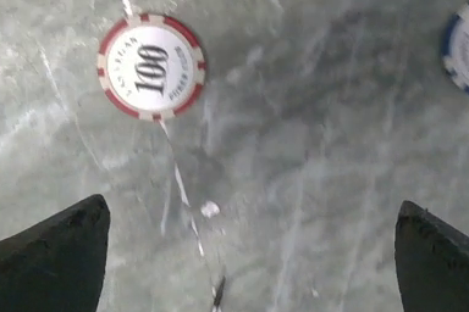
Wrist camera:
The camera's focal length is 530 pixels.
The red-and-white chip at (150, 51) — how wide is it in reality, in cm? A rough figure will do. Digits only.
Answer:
4
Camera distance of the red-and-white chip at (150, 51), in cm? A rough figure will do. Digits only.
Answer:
20
